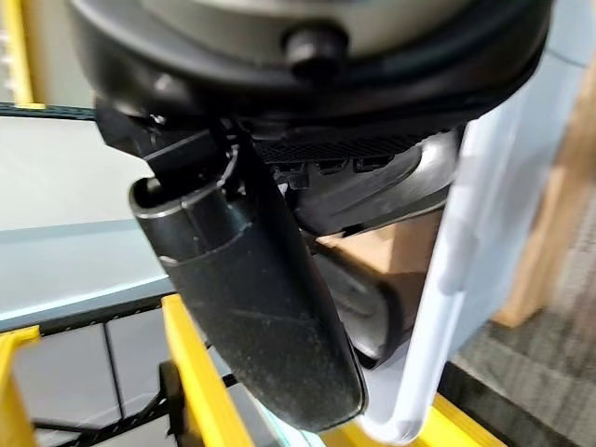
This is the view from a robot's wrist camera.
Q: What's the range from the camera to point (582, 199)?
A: 44.0 centimeters.
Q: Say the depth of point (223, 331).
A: 7.3 centimeters.
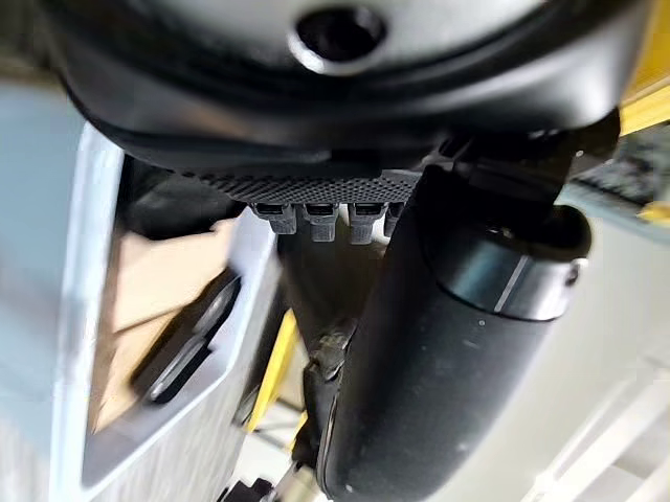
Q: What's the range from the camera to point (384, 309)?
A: 6.9 centimeters.
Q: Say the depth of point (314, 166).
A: 5.9 centimeters.
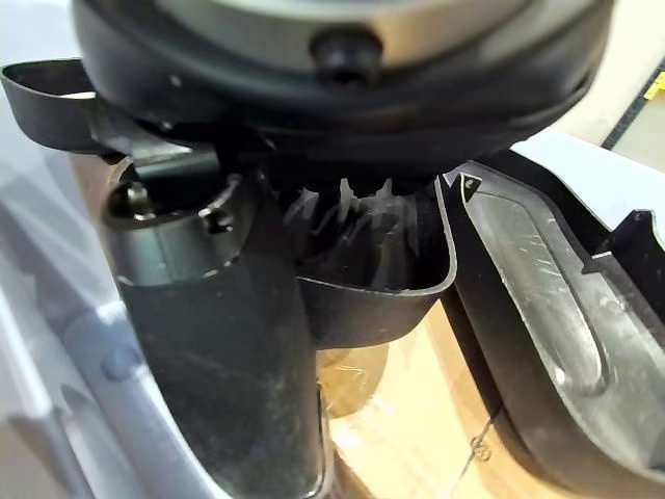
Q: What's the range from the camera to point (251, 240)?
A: 6.8 centimeters.
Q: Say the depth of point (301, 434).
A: 8.8 centimeters.
